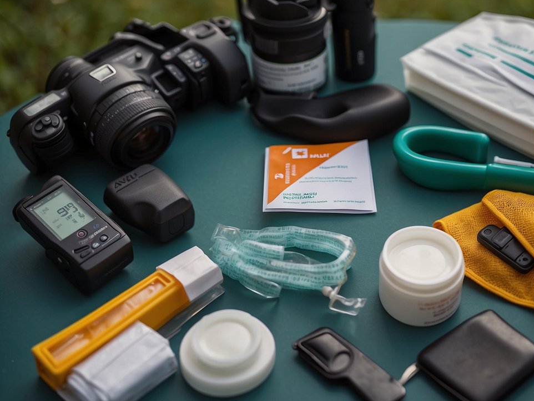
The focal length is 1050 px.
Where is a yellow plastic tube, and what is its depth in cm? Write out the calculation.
Position in the image: (127, 311)
Opposite edges: (37, 368), (212, 261)
Size in the image = √((212 - 37)² + (368 - 261)²) = 205 px
Physical size ≈ 13.3 cm
Depth = focal length × physical size / size in the image = 1050 × 13.3 / 205 = 68.1 cm
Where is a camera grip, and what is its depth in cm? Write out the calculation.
Position in the image: (333, 114)
Opposite edges: (255, 115), (408, 112)
Size in the image = √((408 - 255)² + (115 - 112)²) = 153 px
Physical size ≈ 12.1 cm
Depth = focal length × physical size / size in the image = 1050 × 12.1 / 153 = 83.0 cm
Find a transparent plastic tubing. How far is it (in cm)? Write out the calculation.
Position in the image: (285, 264)
Opposite edges: (213, 245), (364, 299)
Size in the image = √((364 - 213)² + (299 - 245)²) = 160 px
Physical size ≈ 11.0 cm
Depth = focal length × physical size / size in the image = 1050 × 11.0 / 160 = 72.2 cm
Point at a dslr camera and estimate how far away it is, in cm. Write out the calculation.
Position in the image: (130, 94)
Opposite edges: (13, 146), (237, 45)
Size in the image = √((237 - 13)² + (146 - 45)²) = 246 px
Physical size ≈ 18.8 cm
Depth = focal length × physical size / size in the image = 1050 × 18.8 / 246 = 80.2 cm
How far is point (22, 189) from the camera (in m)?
0.795
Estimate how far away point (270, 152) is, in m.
0.818
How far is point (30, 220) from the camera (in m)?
0.723
